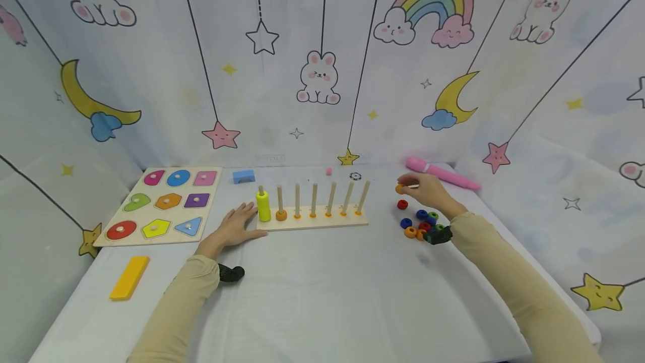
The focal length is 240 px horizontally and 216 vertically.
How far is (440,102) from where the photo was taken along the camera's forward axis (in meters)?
0.692

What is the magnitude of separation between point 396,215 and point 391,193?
0.325 ft

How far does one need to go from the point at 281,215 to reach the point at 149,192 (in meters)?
0.376

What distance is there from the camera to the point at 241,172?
71.6 cm

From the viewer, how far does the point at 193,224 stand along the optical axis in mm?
579

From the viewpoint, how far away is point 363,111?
27.12 inches

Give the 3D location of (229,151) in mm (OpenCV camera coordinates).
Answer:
(-278, -100, 718)

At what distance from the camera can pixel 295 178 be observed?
756 millimetres

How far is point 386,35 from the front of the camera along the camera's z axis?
53.8 centimetres

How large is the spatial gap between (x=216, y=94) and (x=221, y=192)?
0.951 ft

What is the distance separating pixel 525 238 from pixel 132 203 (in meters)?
1.009

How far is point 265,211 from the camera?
0.553m

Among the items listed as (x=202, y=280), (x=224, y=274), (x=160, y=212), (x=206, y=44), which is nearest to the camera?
(x=202, y=280)

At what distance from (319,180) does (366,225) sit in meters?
0.221

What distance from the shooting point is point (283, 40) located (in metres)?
0.523

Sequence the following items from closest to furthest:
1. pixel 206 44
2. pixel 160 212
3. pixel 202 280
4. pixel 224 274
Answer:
1. pixel 202 280
2. pixel 224 274
3. pixel 206 44
4. pixel 160 212

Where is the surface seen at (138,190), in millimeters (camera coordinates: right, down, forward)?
(-499, 28, 648)

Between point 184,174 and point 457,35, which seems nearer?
point 457,35

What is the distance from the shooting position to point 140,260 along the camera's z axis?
49.9 cm

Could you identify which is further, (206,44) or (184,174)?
(184,174)

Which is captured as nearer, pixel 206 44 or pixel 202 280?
pixel 202 280

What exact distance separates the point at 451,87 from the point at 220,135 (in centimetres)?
66.1

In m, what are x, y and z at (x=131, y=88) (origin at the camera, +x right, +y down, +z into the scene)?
(-0.451, -0.245, 0.564)
